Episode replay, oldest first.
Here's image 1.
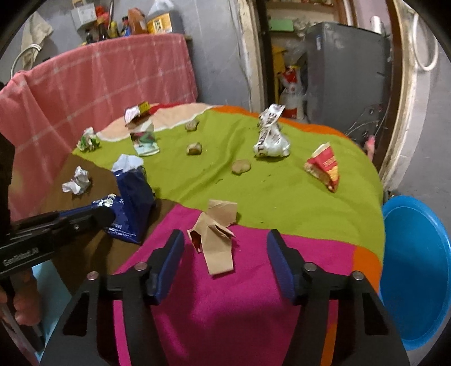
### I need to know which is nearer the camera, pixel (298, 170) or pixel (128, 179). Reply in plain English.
Pixel (128, 179) sits closer.

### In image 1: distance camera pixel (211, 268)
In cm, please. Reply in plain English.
That's 10.8 cm.

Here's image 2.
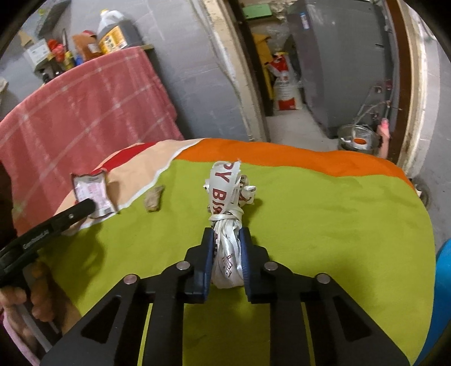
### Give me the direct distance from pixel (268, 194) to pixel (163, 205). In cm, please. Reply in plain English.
10.8 cm

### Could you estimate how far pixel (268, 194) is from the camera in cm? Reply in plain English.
The depth is 15.1 cm.

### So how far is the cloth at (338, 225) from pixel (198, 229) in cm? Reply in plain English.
Looks like 11.7 cm.

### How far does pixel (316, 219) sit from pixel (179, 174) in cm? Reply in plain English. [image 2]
Looks like 15.1 cm.

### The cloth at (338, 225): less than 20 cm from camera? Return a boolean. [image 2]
true

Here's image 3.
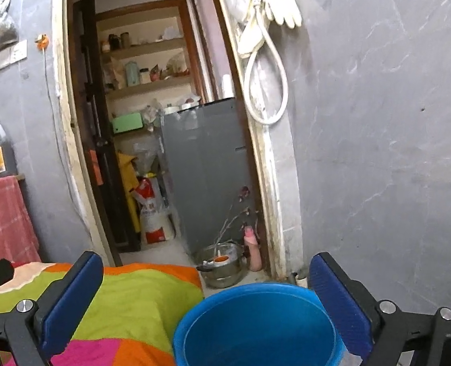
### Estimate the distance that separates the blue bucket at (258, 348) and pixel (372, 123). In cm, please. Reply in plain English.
approx 59.2 cm

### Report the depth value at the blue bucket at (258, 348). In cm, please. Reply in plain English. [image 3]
45.5 cm.

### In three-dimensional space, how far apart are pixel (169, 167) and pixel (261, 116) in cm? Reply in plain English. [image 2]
Looks like 49.6 cm.

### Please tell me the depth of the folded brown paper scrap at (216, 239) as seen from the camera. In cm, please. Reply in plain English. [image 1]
Maybe 11.7 cm.

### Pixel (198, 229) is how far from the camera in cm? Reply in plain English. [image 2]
Maybe 14.5 cm.

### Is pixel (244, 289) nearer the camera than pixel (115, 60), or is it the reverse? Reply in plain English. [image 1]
Pixel (244, 289) is in front.

